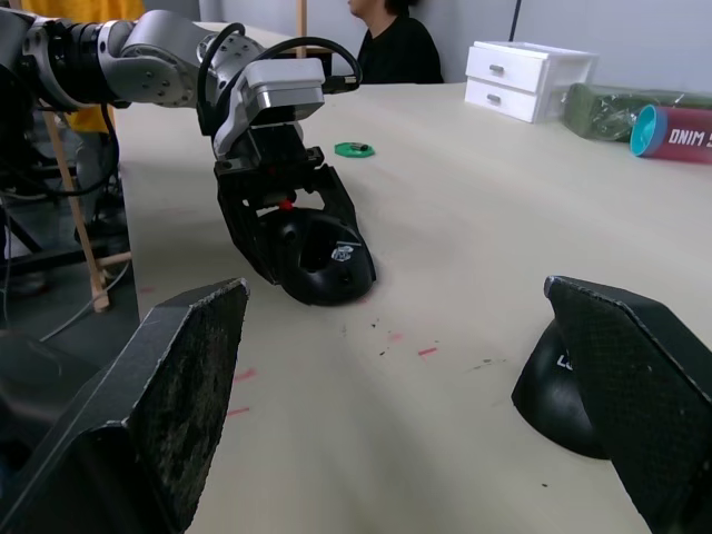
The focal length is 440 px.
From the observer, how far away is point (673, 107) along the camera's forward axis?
586mm

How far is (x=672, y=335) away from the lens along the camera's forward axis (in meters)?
0.068

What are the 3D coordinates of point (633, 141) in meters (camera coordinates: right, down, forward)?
(0.385, -0.169, 0.600)

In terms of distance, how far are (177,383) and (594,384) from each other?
7.5 cm

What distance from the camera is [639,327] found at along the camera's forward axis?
0.071 meters

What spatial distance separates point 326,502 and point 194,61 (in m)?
0.300

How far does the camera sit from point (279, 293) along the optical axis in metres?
0.270

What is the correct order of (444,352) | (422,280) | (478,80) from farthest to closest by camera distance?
(478,80), (422,280), (444,352)

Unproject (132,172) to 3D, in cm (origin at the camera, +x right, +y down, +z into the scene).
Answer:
(-21.7, -8.8, 42.4)

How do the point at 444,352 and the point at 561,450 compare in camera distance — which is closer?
the point at 561,450

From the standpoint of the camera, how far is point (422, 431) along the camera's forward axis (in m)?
0.185

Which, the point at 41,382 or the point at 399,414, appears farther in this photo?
the point at 41,382

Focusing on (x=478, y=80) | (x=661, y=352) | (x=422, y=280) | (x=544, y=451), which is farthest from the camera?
(x=478, y=80)

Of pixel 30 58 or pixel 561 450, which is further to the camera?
pixel 30 58

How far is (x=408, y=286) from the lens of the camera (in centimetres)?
28.3

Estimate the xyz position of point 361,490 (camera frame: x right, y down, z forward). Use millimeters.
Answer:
(2, 83, 161)

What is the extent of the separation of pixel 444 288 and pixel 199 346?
224mm

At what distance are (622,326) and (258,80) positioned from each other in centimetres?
21.9

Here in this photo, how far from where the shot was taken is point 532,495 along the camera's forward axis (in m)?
0.162

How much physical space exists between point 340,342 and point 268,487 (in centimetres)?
8.7

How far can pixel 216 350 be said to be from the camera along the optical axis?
0.268ft

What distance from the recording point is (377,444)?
0.178 metres

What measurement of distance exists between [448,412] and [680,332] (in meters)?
0.138
